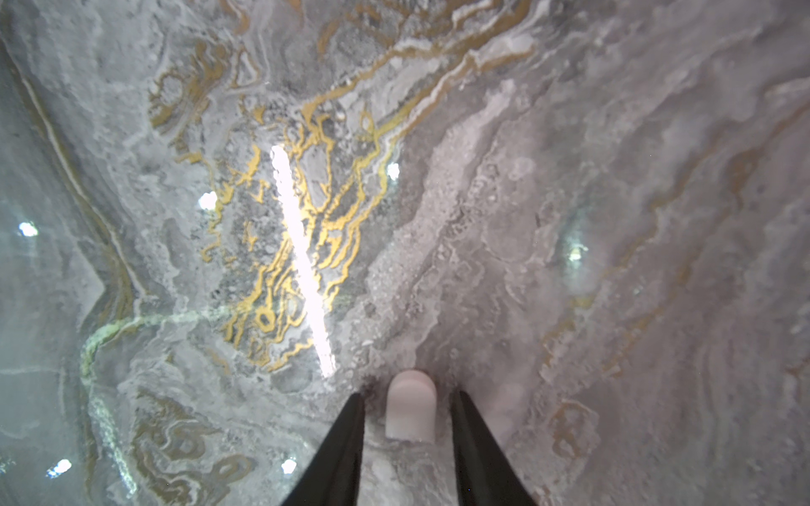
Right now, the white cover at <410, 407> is 6 mm from the gripper tips.
